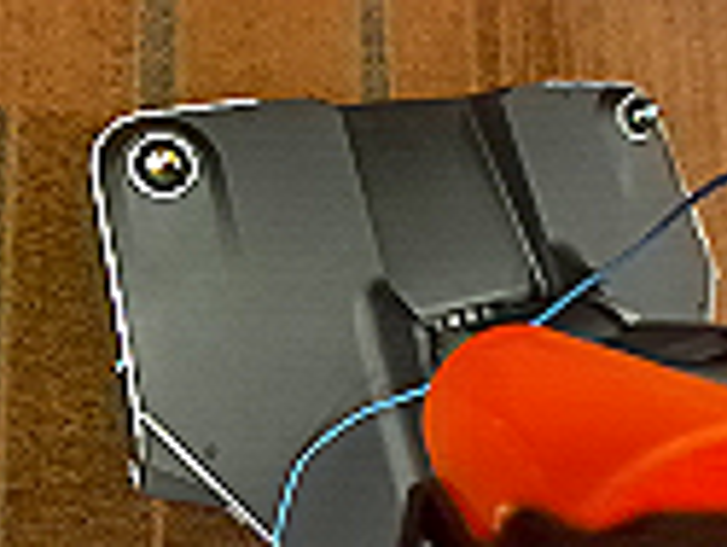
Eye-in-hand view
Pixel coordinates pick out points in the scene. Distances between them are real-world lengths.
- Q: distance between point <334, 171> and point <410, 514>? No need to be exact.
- Around 39 cm
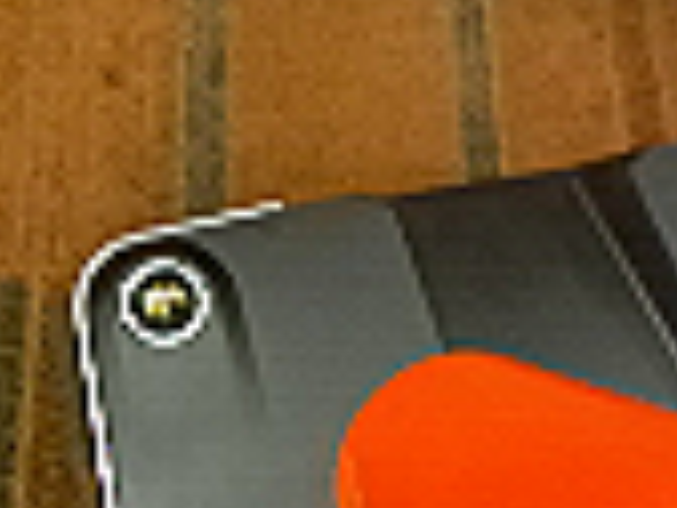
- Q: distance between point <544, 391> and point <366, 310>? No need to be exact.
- Around 32 cm
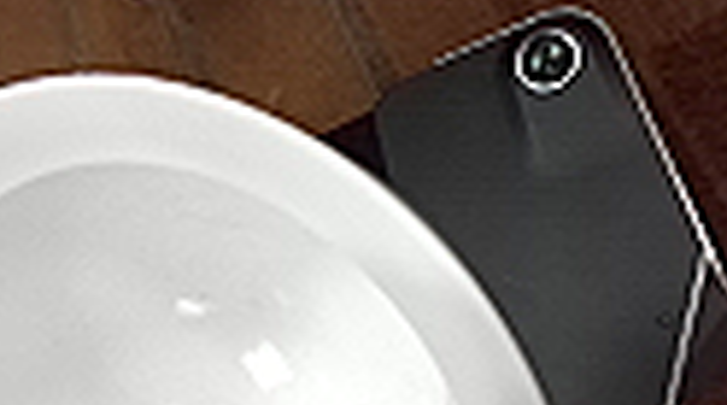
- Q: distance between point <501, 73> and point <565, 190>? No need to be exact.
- Around 12 cm
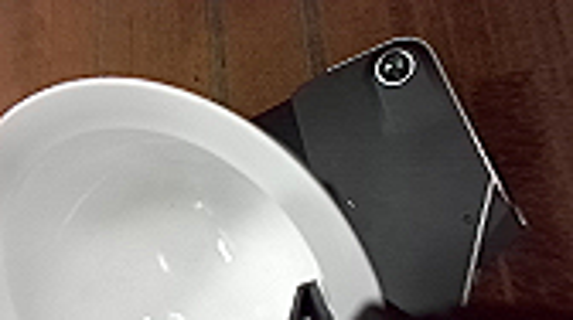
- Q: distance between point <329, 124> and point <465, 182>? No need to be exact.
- Around 20 cm
